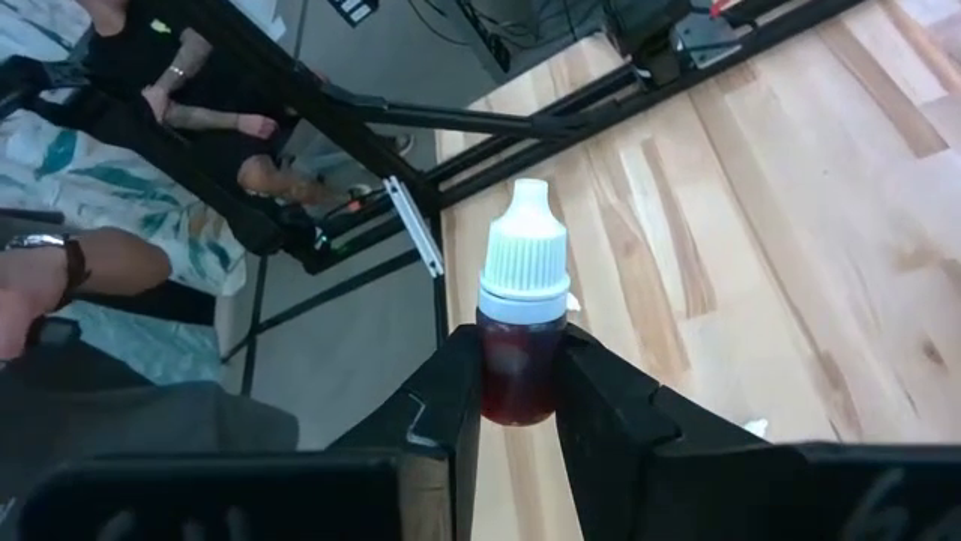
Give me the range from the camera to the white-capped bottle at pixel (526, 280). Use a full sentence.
The distance from the camera to the white-capped bottle at pixel (526, 280) is 89 millimeters.

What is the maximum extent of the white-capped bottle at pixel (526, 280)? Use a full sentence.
In real life, the white-capped bottle at pixel (526, 280) is about 48 millimeters long.

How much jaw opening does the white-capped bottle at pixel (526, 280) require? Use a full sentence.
To fit around the white-capped bottle at pixel (526, 280), the fingers should spread 16 millimeters.

